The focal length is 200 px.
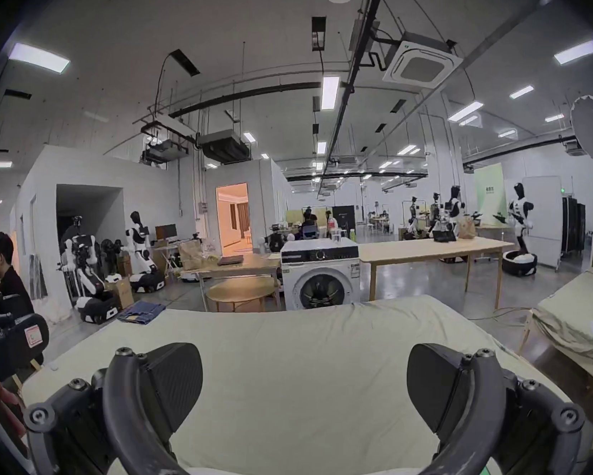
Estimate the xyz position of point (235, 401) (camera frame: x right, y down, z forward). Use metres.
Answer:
(-0.183, 0.469, 0.440)

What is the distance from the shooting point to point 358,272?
143.8cm

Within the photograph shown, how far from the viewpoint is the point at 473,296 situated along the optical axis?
181.9 cm

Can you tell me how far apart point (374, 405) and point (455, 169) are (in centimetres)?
704.5

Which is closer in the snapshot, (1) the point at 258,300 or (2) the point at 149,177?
(1) the point at 258,300

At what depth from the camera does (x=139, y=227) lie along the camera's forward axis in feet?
10.123

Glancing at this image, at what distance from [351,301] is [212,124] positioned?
7.633 m

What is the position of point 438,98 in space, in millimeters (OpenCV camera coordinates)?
(4582, -4675, 4582)

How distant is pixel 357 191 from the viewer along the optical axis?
313.01 inches

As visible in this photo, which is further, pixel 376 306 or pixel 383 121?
pixel 383 121

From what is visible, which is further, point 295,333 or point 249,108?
point 249,108

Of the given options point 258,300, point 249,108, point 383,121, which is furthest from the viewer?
point 383,121

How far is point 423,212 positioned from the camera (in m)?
5.609

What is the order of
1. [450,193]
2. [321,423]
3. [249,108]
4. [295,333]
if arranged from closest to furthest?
[321,423] < [295,333] < [450,193] < [249,108]

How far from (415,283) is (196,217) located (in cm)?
595.8

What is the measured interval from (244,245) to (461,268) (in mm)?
6370

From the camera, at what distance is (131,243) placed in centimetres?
295.3

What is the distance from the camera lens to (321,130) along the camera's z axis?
8.284 m

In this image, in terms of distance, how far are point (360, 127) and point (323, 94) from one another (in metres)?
5.818

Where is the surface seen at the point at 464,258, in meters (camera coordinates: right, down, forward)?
(3.393, 0.385, 3.169)

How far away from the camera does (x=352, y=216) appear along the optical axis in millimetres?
7739

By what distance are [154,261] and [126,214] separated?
1371mm

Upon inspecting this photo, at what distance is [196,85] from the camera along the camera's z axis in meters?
4.075
